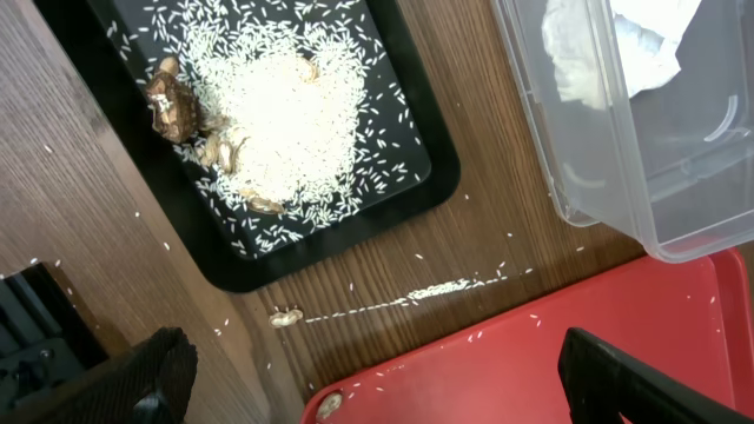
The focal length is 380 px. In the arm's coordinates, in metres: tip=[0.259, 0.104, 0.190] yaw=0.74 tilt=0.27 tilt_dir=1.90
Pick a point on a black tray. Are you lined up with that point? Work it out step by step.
Black tray: pixel (237, 271)
Where the gripper would land: (347, 202)
Gap right in the image ≈ -0.083 m
Gap up in the image ≈ -0.050 m
Image right, in the arm's axes = (cos(yaw), sin(yaw)) = (cos(0.74), sin(0.74)) = (0.738, 0.674)
Image up, in the arm's axes = (-sin(yaw), cos(yaw)) = (-0.674, 0.738)
Move = gap right · image right + gap up · image up = -0.083 · (0.738, 0.674) + (-0.050) · (-0.674, 0.738) = (-0.028, -0.093) m
Goal = tip + move = (0.259, 0.104) + (-0.028, -0.093) = (0.231, 0.011) m
Distance to move = √((-0.028)² + (-0.093)²) = 0.097 m
Lined up (within 0.02 m)? 0.097 ≥ 0.02, so no
